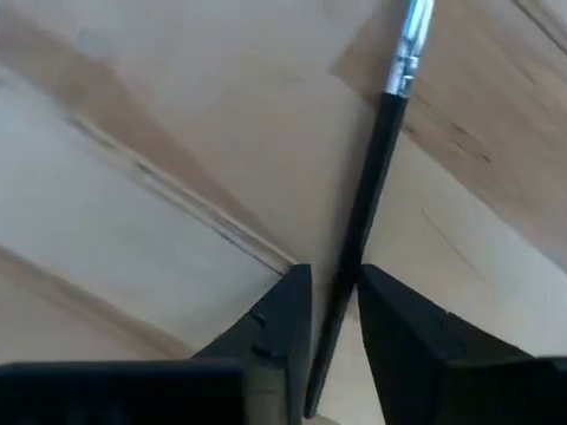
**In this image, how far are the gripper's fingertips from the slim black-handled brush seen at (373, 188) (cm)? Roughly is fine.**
It's 3 centimetres.

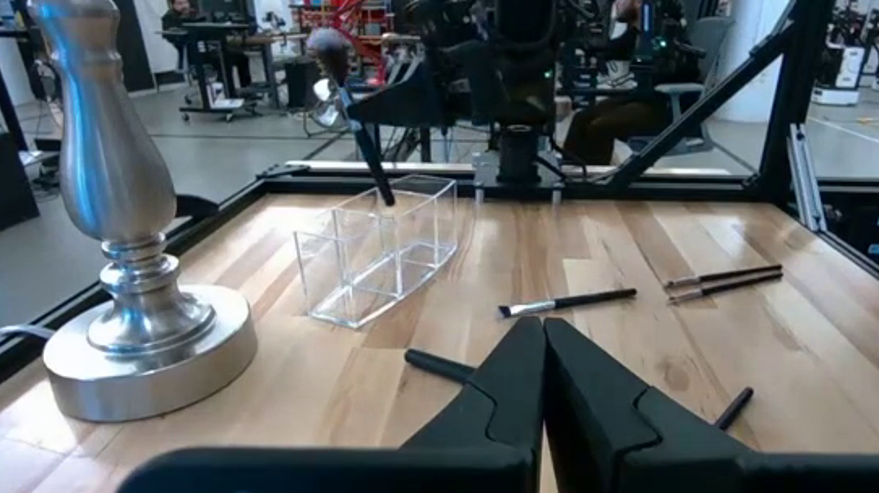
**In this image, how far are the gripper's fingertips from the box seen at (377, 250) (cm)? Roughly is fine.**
It's 44 centimetres.

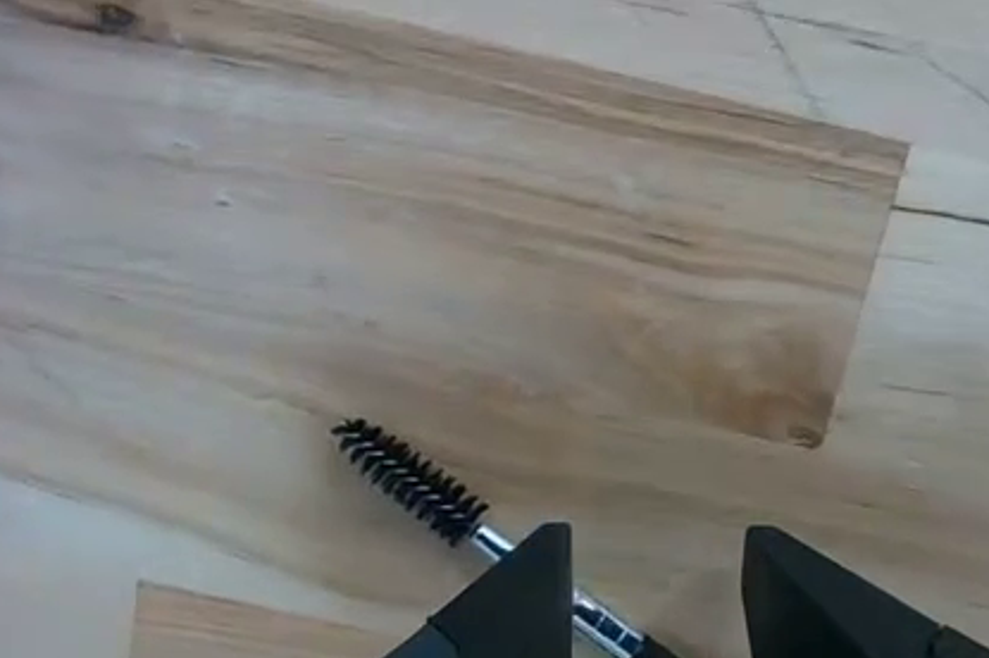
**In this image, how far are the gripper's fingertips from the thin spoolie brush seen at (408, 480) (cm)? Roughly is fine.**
It's 4 centimetres.

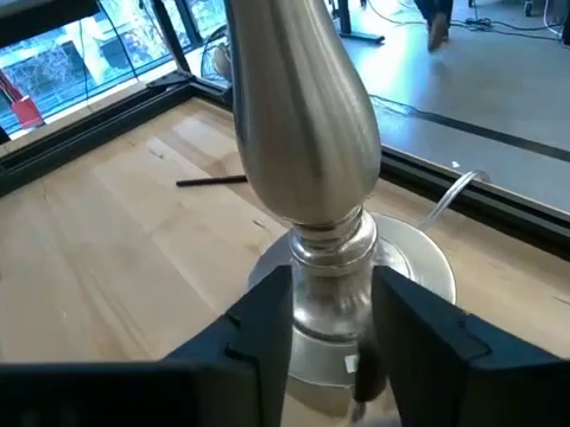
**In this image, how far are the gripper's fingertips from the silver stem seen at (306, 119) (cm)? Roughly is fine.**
It's 6 centimetres.

